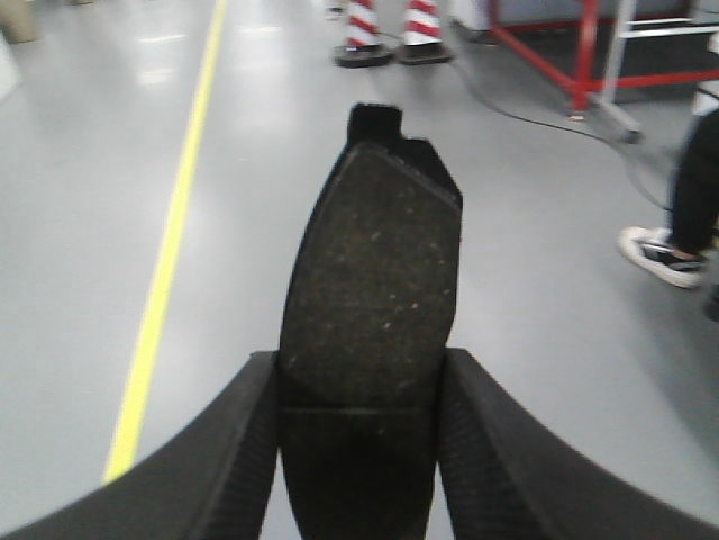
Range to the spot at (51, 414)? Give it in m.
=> 1.405 m
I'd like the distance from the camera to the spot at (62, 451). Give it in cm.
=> 131.5 cm
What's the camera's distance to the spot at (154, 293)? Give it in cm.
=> 177.8 cm
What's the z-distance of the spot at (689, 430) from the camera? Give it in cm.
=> 131.9 cm
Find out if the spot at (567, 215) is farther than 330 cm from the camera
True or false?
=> false
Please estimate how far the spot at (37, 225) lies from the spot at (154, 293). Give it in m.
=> 0.718 m
